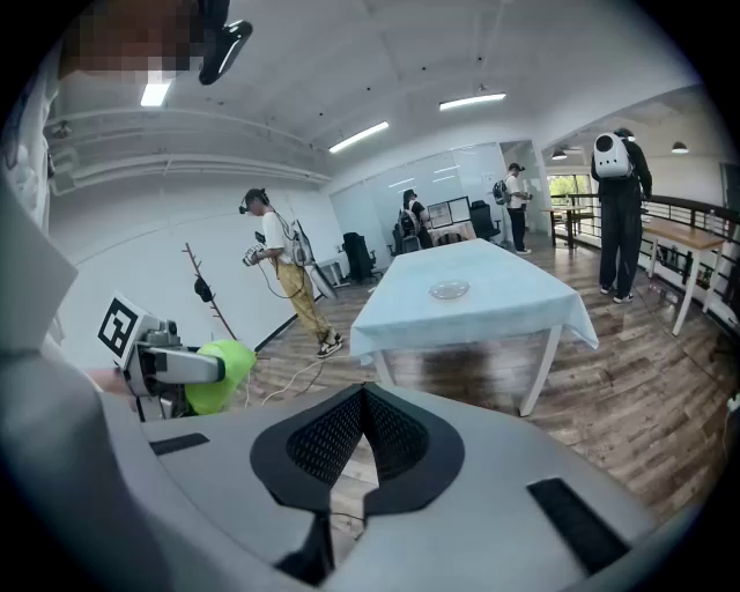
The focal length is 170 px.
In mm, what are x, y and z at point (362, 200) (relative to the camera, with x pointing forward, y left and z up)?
(4196, 191, 2400)

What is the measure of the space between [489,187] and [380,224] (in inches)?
111.90

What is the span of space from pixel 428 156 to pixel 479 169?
1245mm

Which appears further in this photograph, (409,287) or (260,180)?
(260,180)

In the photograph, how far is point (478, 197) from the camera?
3.447m

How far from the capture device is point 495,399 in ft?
2.711

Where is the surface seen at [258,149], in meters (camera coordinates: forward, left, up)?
(2.413, 2.117, 2.733)

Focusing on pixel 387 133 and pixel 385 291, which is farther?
pixel 387 133

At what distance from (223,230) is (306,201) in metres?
2.223

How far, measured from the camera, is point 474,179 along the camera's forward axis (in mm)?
3320

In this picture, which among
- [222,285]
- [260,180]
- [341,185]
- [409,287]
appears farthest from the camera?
[341,185]

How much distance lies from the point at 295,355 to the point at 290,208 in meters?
3.094

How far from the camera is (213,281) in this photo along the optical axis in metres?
2.006

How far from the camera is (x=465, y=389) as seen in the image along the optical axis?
982mm

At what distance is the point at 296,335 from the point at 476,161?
17.249 ft

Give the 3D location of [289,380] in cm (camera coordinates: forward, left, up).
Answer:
(156.8, 81.1, -88.8)

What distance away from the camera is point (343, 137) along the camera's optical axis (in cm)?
333.1

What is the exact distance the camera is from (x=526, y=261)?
67.2 centimetres

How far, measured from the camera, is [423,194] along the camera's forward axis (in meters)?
3.768

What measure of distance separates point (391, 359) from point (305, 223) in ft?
11.808

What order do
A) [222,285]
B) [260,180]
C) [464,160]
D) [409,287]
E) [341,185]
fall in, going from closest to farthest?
1. [409,287]
2. [222,285]
3. [260,180]
4. [464,160]
5. [341,185]

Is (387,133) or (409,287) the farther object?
(387,133)

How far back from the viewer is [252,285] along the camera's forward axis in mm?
2556
